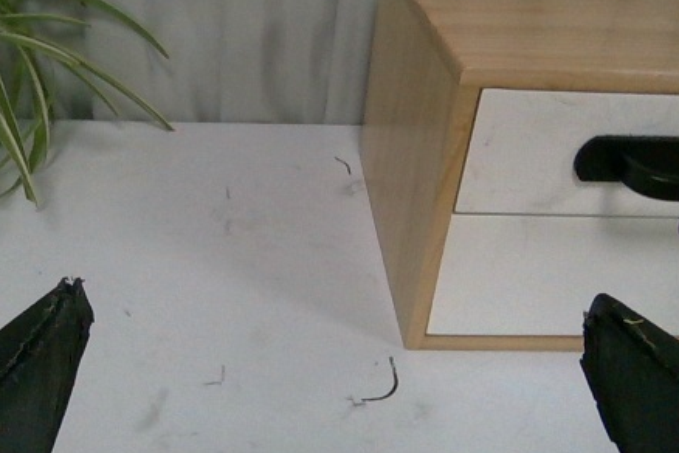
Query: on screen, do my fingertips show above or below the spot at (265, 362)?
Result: above
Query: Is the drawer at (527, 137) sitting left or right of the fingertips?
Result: right
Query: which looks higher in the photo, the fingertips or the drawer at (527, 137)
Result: the drawer at (527, 137)
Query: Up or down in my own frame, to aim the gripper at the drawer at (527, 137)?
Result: down
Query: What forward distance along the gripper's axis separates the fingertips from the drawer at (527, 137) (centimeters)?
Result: 22.1
